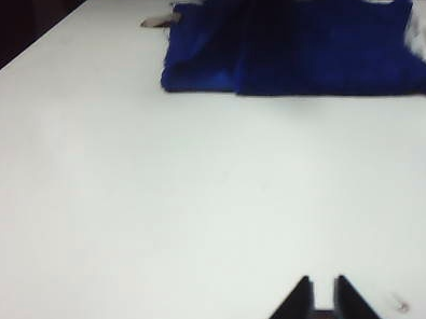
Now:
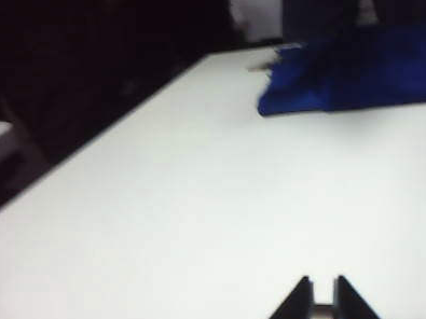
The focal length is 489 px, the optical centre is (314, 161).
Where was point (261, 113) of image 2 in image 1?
[165, 87]
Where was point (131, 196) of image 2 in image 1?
[15, 185]
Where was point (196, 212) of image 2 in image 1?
[101, 212]
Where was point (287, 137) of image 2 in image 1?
[196, 122]
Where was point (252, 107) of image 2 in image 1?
[154, 78]
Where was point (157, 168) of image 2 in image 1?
[44, 148]
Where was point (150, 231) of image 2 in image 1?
[47, 233]
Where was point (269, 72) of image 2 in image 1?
[167, 33]
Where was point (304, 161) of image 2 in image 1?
[218, 154]
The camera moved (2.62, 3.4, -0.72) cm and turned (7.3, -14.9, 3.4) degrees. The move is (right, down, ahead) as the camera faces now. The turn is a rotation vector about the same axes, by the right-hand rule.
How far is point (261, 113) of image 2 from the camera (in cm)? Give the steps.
Match in image 1: (165, 87)
Lens distortion: small
Without the rotation = (165, 87) rotated by (-7.3, 14.9, -3.4) degrees = (295, 157)
Disparity in y = 157 - 113 = 44 px
Pixels from centre = 157 - 161 = -4 px
Depth = (focal length * move down - pixels from centre * move ahead) / disparity = (489 * 3.4 - (-4) * (-0.72)) / 44 = (1662.6 - 2.88) / 44 = 1659.72 / 44 = 37.7 cm
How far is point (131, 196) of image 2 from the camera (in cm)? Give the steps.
Match in image 1: (15, 185)
Lens distortion: small
Without the rotation = (15, 185) rotated by (-7.3, 14.9, -3.4) degrees = (169, 255)
Disparity in y = 255 - 196 = 59 px
Pixels from centre = 255 - 161 = 94 px
Depth = (focal length * move down - pixels from centre * move ahead) / disparity = (489 * 3.4 - 94 * (-0.72)) / 59 = (1662.6 - (-67.68)) / 59 = 1730.28 / 59 = 29.3 cm
